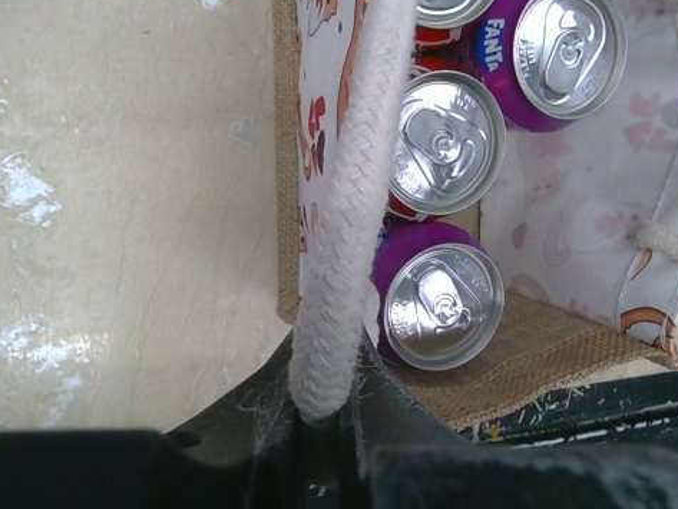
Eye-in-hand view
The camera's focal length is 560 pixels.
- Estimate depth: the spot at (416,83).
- 0.199 m
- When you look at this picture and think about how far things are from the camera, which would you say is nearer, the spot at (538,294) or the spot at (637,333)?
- the spot at (637,333)
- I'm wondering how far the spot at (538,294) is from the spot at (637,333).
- 0.067 m
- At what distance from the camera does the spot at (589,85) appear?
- 0.220 m
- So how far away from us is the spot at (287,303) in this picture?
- 0.323 m
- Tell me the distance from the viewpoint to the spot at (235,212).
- 0.307 m
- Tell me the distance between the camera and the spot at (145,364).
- 0.311 m
